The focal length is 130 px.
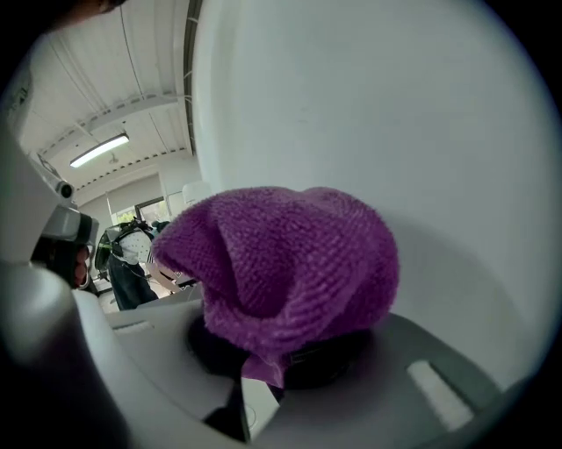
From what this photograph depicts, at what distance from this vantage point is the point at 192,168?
125.74 inches

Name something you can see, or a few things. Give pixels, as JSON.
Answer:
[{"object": "purple cloth", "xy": [281, 260]}]

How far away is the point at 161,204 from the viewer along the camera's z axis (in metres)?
3.08
